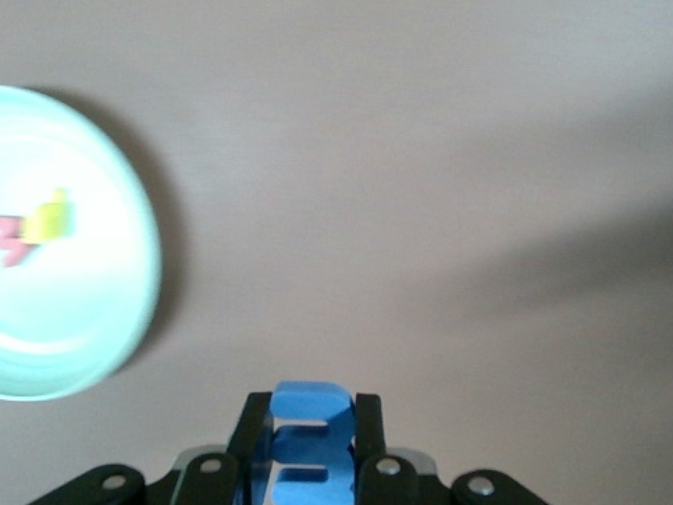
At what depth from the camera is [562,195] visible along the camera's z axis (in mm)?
313

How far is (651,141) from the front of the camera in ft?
0.989

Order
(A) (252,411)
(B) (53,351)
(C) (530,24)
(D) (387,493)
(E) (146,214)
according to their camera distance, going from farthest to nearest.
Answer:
(B) (53,351) > (E) (146,214) > (C) (530,24) > (A) (252,411) > (D) (387,493)

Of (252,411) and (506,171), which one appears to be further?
(506,171)

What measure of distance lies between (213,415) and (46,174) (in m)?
0.191

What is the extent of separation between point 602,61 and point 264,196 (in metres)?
0.211

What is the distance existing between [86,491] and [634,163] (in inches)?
12.31

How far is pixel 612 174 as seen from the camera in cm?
30.8

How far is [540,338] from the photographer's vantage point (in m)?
0.332

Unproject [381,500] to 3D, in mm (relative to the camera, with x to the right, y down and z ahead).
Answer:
(9, 48, 105)

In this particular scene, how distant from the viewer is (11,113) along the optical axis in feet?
1.081

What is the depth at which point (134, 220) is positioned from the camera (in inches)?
13.07

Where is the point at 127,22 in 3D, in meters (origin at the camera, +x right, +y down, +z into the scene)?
(-0.127, -0.139, 0.323)

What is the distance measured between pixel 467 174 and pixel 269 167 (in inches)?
4.73

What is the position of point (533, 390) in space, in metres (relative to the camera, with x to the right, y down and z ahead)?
(0.124, 0.087, 0.339)

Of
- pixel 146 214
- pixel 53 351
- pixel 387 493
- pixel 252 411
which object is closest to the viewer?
pixel 387 493

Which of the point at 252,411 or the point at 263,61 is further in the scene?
the point at 263,61

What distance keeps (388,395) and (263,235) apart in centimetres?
13.1

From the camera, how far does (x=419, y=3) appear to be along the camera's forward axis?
11.86 inches

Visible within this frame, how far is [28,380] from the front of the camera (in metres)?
0.361

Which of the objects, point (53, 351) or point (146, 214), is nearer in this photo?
point (146, 214)

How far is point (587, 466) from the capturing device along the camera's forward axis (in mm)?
345

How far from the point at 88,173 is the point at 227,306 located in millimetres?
121
